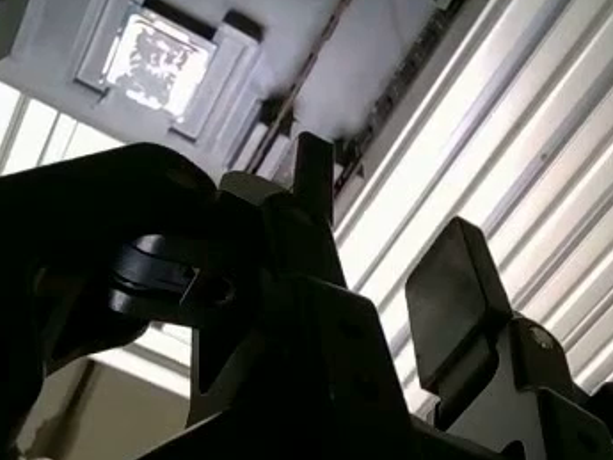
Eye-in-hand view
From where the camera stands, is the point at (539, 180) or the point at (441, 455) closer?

point at (441, 455)

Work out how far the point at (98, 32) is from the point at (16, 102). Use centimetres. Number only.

6

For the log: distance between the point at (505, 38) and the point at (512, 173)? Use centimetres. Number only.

6

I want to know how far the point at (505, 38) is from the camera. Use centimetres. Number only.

29

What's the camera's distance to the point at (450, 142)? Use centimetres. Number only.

32

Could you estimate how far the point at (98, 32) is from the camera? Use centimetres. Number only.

28

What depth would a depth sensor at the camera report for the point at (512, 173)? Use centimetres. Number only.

32

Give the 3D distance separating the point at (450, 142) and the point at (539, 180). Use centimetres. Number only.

5

